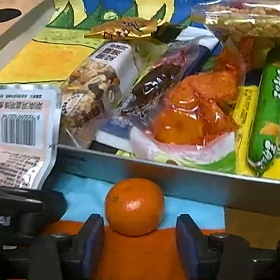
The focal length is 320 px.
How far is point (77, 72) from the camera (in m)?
0.25
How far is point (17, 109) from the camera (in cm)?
19.9
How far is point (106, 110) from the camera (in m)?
0.24
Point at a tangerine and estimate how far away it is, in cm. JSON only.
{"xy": [133, 206], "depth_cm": 16.2}
